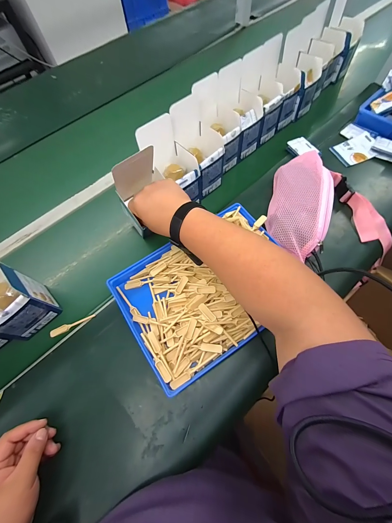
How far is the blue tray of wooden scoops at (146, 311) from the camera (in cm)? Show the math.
Edge pixels: (147, 256), (214, 367)
True size ≈ 24.2 cm
Apparent size = √((214 − 147)² + (367 − 256)²) = 130 px
Focal length ≈ 230 px
Distance = focal length × true size / apparent size = 230 × 24.2 / 130 = 42.8 cm
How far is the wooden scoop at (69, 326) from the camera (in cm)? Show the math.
Edge pixels: (49, 335), (96, 315)
True size ≈ 9.7 cm
Apparent size = √((96 − 49)² + (335 − 315)²) = 51 px
Distance = focal length × true size / apparent size = 230 × 9.7 / 51 = 43.7 cm
